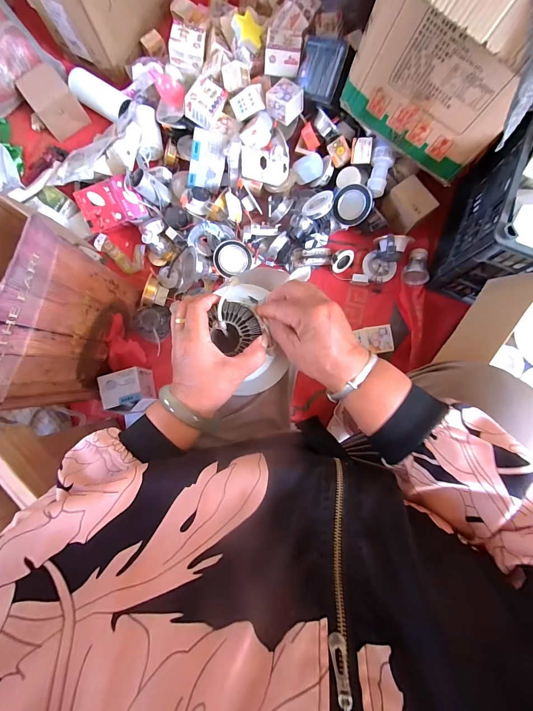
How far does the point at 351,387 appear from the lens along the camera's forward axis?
11.22 inches

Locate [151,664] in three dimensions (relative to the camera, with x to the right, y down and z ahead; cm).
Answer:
(-5.2, 13.9, 14.0)

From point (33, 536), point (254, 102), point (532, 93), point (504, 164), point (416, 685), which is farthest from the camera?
point (254, 102)

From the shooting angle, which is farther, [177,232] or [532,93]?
[177,232]

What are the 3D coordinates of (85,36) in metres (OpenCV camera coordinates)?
(-0.458, -0.809, 0.792)

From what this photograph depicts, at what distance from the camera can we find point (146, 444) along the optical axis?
12.77 inches

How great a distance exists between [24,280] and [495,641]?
599mm

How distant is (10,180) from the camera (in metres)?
0.848

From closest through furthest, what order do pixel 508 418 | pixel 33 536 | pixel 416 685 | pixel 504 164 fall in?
pixel 416 685
pixel 33 536
pixel 508 418
pixel 504 164

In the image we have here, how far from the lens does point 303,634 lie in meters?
0.155

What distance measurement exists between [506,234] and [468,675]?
2.123 ft

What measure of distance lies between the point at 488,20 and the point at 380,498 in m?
0.675

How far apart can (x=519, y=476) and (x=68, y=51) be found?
1.405 metres

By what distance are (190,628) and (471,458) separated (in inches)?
9.13

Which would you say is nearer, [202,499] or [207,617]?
[207,617]

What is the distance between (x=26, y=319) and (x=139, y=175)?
20.20 inches

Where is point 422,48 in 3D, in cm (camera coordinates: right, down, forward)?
(28.1, -55.4, 56.3)

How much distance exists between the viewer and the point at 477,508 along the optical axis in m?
0.250

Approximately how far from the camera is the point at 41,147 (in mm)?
921

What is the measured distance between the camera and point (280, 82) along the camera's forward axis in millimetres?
762

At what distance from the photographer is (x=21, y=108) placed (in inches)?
34.97

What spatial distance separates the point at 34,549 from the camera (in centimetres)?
17.6

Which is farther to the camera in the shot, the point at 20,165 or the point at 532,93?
the point at 20,165
